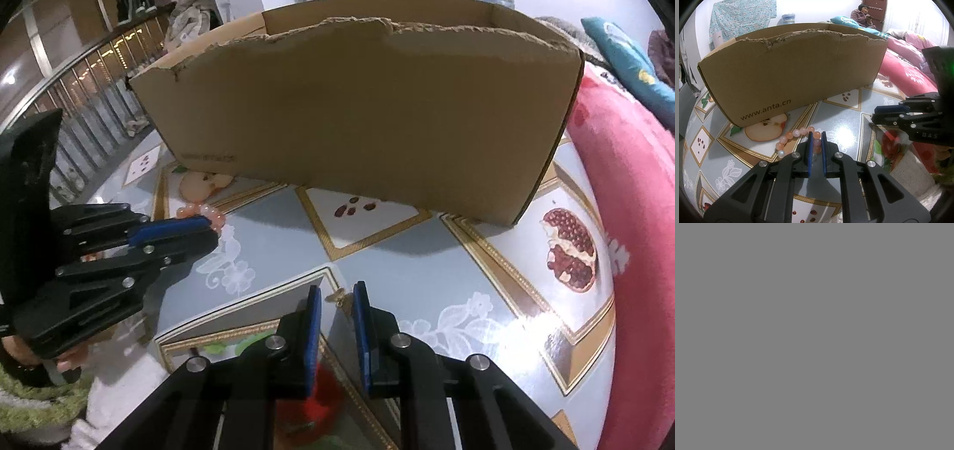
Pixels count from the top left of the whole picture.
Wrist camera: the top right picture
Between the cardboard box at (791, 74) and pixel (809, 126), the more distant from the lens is pixel (809, 126).
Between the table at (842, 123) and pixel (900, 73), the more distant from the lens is pixel (900, 73).
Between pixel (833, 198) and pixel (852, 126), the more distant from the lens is pixel (852, 126).
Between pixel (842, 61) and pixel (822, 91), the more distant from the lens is pixel (822, 91).
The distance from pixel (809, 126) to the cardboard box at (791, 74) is 7.3 cm.
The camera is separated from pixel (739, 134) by 12.2 cm.
